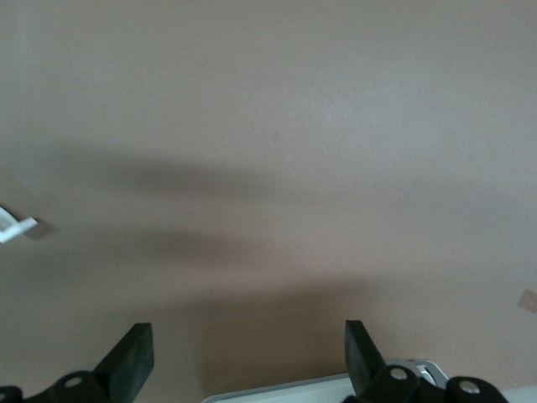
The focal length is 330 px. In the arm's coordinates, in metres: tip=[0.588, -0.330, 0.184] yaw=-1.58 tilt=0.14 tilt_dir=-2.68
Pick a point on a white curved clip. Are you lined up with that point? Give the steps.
White curved clip: at (12, 228)
Where the gripper would land: (250, 226)
Gap right in the picture ≈ -0.232 m
Gap up in the picture ≈ 0.012 m
Picture right, in the arm's axes = (cos(yaw), sin(yaw)) = (cos(-1.58), sin(-1.58)) = (-0.009, -1.000)
Picture up, in the arm's axes = (-sin(yaw), cos(yaw)) = (1.000, -0.009)
Move = gap right * picture right + gap up * picture up = -0.232 * (-0.009, -1.000) + 0.012 * (1.000, -0.009) = (0.014, 0.232) m
Target = tip + move = (0.588, -0.330) + (0.014, 0.232) = (0.602, -0.098) m
Length of the move = sqrt(0.014^2 + 0.232^2) = 0.232 m
Lined up (within 0.02 m)? 0.232 >= 0.02, so no
